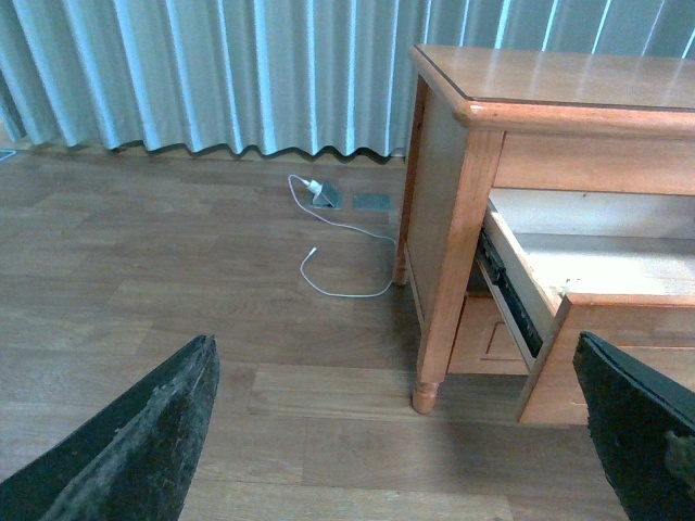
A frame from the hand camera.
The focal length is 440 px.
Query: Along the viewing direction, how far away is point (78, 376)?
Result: 0.77 meters.
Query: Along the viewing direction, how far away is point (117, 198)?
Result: 1.35 meters.
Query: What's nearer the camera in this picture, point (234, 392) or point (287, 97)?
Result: Point (234, 392).
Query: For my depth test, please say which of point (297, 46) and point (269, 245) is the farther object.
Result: Point (297, 46).
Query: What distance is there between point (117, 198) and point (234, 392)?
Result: 0.91 meters.
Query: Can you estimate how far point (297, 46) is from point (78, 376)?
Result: 1.20 meters.
